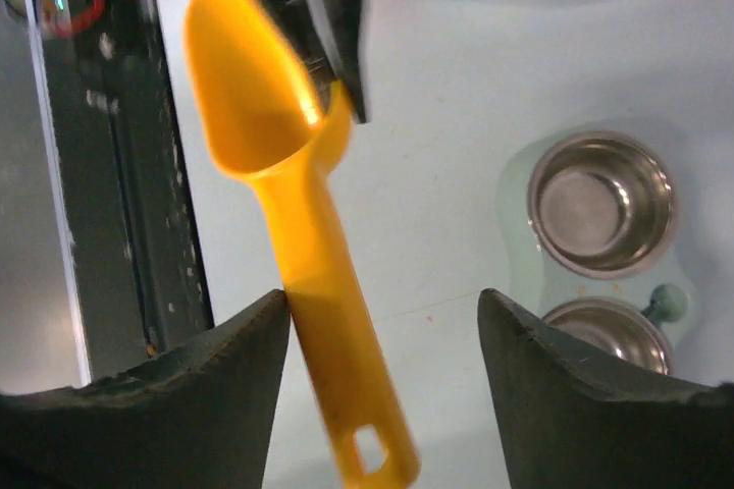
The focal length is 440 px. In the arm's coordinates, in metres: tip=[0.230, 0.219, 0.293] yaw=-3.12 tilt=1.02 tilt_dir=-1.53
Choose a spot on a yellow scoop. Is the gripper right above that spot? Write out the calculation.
Yellow scoop: pixel (277, 142)
Spot straight below the gripper: (398, 303)
Error right in the image ≈ -0.045 m
Error up in the image ≈ 0.065 m
Image right, in the arm's axes = (cos(yaw), sin(yaw)) = (cos(-3.12), sin(-3.12)) = (-1.000, -0.022)
Image up, in the arm's axes = (-sin(yaw), cos(yaw)) = (0.022, -1.000)
Move = error right · image right + error up · image up = -0.045 · (-1.000, -0.022) + 0.065 · (0.022, -1.000) = (0.046, -0.064) m
Goal = tip + move = (0.230, 0.219) + (0.046, -0.064) = (0.276, 0.155) m
Length of the move = √(0.046² + (-0.064)²) = 0.079 m
Lined up (within 0.02 m)? 0.079 ≥ 0.02, so no
